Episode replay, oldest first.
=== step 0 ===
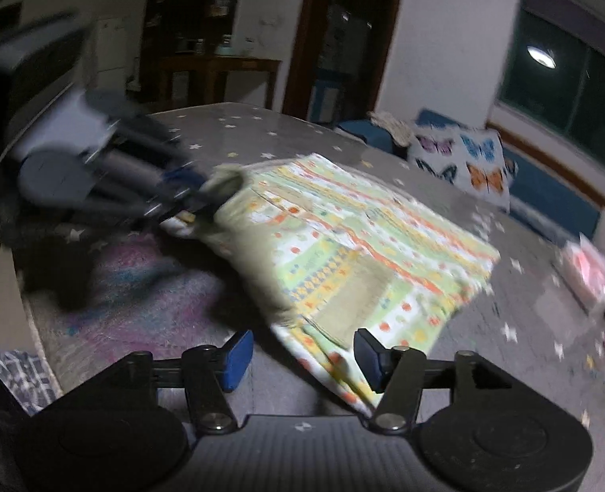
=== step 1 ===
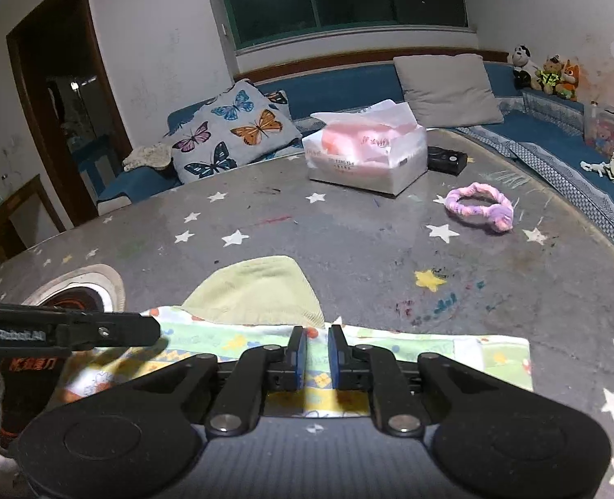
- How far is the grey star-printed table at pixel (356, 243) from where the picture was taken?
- 25.0 cm.
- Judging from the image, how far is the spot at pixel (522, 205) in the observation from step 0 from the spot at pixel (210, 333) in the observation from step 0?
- 187.1 cm.
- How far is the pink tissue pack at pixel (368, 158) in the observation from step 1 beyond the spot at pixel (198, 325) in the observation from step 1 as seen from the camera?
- 11.6 cm.
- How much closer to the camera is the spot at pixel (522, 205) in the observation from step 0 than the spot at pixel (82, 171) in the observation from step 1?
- 90.4 cm.
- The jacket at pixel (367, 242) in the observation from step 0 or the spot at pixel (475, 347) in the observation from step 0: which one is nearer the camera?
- The spot at pixel (475, 347) in the observation from step 0.
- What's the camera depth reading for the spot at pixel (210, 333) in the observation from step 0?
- 19.9 cm.
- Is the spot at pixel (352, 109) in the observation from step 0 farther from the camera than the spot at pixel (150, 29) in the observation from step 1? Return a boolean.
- True
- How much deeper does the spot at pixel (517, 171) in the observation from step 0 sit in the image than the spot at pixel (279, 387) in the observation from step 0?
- 123.4 cm.
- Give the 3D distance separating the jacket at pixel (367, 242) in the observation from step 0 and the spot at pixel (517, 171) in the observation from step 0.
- 169.8 cm.
